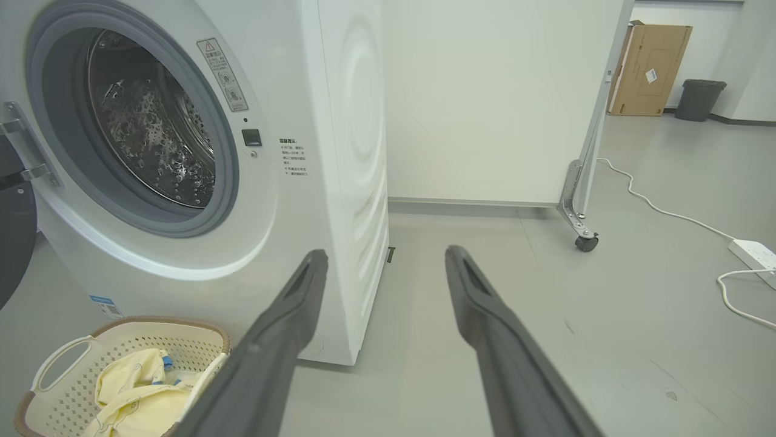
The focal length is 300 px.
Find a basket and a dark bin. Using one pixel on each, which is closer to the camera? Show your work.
Basket: pixel (57, 410), depth ≈ 45.2 cm
Dark bin: pixel (701, 91), depth ≈ 231.6 cm
Comparison: 45.2 < 231.6
Closer: basket
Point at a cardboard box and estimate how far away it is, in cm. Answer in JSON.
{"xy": [656, 41], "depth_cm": 222.4}
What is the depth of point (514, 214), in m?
1.123
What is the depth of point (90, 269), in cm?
56.4
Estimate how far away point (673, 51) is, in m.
2.249
